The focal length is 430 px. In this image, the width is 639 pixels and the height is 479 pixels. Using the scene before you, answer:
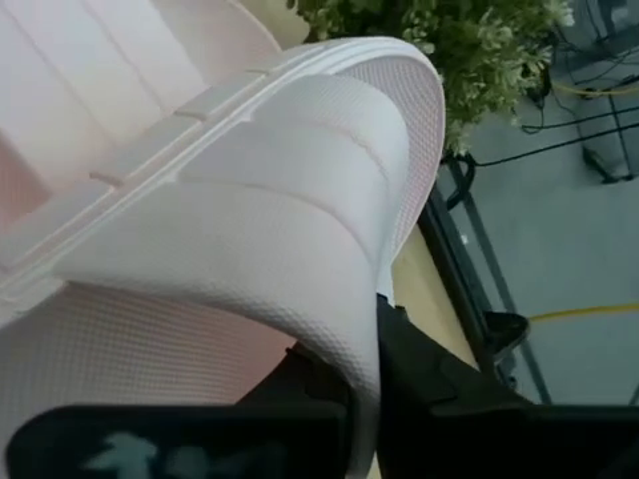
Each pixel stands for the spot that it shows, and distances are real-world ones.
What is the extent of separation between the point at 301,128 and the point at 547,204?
236.5cm

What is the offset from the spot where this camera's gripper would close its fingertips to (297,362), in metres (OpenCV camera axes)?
(-0.012, 0.001, -0.040)

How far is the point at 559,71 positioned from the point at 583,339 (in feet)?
4.711

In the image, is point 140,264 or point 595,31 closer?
point 140,264

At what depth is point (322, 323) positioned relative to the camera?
0.228 feet

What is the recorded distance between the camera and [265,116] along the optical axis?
0.106 m

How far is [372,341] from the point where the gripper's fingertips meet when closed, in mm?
32

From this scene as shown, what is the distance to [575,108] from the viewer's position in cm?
236.8

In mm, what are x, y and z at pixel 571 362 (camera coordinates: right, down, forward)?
(1275, 623, 2184)

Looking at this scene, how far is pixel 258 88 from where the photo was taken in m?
0.110

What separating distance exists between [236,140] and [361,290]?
0.046 metres

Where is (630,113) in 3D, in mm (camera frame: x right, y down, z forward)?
(1752, -710, 2443)

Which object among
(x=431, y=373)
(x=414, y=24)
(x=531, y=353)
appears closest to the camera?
(x=431, y=373)

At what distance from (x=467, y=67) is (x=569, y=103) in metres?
2.513

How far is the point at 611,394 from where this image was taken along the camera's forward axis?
93.60 inches

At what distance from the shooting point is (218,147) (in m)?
0.098

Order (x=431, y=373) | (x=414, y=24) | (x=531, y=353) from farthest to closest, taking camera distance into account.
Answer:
(x=531, y=353) → (x=414, y=24) → (x=431, y=373)

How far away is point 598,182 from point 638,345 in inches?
40.10

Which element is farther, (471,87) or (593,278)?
(593,278)

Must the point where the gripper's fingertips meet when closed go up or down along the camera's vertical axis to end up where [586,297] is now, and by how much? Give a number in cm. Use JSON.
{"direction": "down", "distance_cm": 29.0}

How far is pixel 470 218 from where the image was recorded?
182.9cm

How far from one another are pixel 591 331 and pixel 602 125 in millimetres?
1157

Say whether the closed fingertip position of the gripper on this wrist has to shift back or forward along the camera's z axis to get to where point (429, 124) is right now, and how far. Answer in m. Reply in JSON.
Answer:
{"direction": "forward", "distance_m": 0.056}

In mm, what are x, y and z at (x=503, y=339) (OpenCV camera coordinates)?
(214, 117, 503)

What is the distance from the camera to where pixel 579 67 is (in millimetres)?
2326

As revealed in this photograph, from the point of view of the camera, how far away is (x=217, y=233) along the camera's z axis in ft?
0.261

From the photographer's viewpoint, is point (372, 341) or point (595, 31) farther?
point (595, 31)
